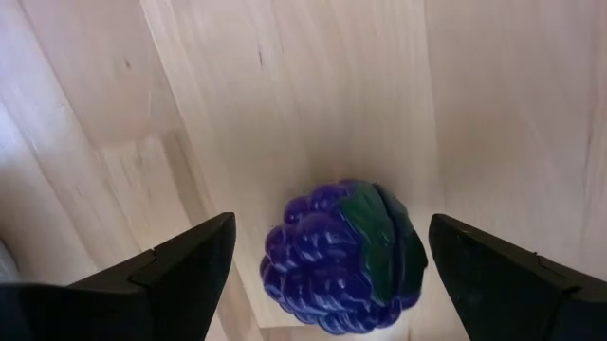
Input: The purple toy blackberry at x=342, y=256: less than 49 mm from camera?
Output: No
Input: camera to pixel x=582, y=21 distance pls
Reply in plain English.
Output: 88 mm.
Input: between pixel x=89, y=150 and pixel x=284, y=92 which is further from camera
Reply in plain English.
Output: I think pixel x=89, y=150.
Input: Farther one, pixel x=165, y=299 or pixel x=332, y=129? Reply in plain English.
Output: Pixel x=332, y=129 is further.
Input: please estimate depth for pixel x=256, y=84
Reply in plain English.
Output: The depth is 109 mm.
Input: pixel x=181, y=89 further than 50 mm from cam
Output: Yes
